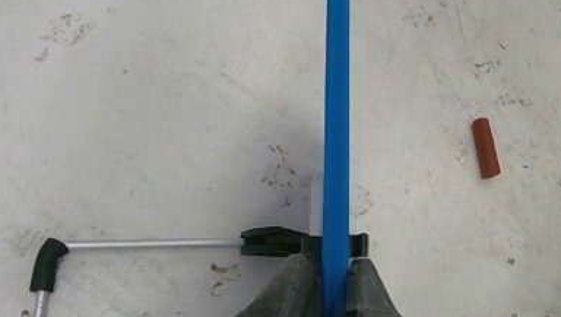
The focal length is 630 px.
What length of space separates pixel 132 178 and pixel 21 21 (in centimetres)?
10.6

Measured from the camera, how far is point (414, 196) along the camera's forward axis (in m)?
0.391

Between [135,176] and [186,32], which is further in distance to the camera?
[186,32]

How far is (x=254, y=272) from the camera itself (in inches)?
13.62

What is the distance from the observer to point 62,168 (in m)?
0.340

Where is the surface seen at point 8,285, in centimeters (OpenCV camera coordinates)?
(-12.8, 6.1, 31.3)

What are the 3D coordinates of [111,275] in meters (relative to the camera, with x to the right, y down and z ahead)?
(-0.084, 0.059, 0.327)

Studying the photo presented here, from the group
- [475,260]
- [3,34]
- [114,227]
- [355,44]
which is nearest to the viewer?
[114,227]

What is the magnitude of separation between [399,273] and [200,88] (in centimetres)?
16.0

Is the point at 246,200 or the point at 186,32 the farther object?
the point at 186,32

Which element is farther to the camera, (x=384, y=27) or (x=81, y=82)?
(x=384, y=27)

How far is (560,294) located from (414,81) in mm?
172

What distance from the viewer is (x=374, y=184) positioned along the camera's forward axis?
38.6 cm

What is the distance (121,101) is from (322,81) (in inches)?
4.78

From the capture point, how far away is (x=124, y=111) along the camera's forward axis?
0.361 metres

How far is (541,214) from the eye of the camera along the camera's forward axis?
41.3 cm

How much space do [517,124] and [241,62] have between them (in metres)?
0.199

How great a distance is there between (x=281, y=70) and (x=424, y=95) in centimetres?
10.0

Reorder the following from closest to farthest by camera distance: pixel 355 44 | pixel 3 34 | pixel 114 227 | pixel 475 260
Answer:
pixel 114 227
pixel 3 34
pixel 475 260
pixel 355 44

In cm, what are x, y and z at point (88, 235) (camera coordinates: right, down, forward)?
(-9.6, 4.0, 33.1)

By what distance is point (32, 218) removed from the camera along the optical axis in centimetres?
32.7

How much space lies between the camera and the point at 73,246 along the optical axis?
32.6 cm

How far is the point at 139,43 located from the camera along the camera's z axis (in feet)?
1.243
